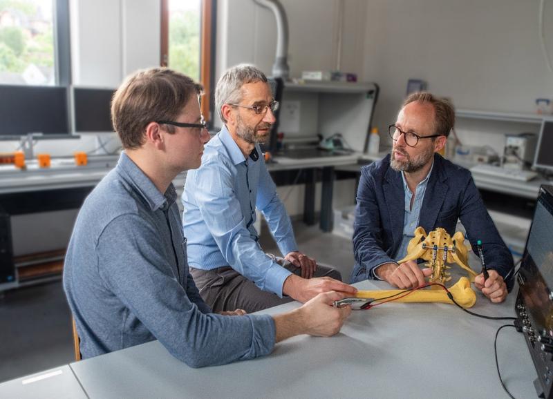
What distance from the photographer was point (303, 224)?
184 inches

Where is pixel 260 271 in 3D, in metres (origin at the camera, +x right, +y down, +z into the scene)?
(-0.05, 0.23, 1.50)

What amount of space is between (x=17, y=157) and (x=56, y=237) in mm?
885

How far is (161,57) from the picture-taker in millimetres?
3602

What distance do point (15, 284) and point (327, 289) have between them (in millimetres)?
2284

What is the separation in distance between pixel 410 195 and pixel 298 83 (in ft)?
7.22

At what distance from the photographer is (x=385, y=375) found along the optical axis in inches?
36.5

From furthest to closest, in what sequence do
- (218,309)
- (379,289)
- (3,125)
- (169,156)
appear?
(3,125) > (218,309) > (379,289) > (169,156)

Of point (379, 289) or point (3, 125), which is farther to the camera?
point (3, 125)

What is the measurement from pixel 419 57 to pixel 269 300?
11.4ft

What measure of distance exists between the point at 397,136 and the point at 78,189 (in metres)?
2.46

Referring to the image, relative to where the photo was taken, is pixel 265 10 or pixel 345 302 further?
pixel 265 10

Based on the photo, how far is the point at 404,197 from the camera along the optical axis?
1.75 meters

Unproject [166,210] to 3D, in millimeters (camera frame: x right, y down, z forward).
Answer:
(-259, 25, 1112)

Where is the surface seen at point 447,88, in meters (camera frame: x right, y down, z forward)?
(1.54, -1.00, 4.23)

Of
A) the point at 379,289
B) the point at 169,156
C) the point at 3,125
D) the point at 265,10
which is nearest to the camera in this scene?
the point at 169,156

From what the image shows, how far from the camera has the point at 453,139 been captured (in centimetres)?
412

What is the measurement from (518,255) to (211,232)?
2641mm

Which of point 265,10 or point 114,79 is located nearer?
point 114,79

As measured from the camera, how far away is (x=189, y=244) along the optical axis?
1.81 metres

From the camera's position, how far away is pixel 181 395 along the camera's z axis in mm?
835

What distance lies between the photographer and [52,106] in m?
2.99

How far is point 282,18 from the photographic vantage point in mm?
3885
